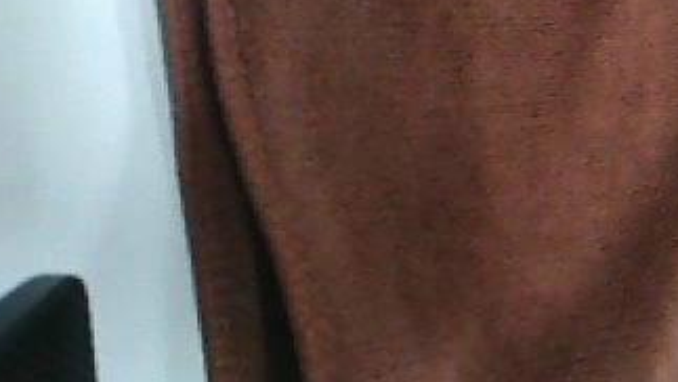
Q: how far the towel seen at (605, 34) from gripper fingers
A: Approximately 11.2 centimetres
